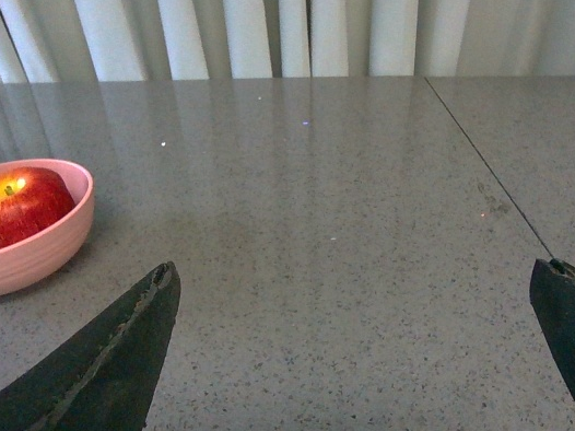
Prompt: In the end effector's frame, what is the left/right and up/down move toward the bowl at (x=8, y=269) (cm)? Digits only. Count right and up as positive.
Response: -19.0, -11.3

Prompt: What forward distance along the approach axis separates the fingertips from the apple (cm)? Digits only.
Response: 16.6

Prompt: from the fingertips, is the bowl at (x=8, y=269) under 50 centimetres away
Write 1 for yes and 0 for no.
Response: 1

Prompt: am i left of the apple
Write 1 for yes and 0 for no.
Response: 0

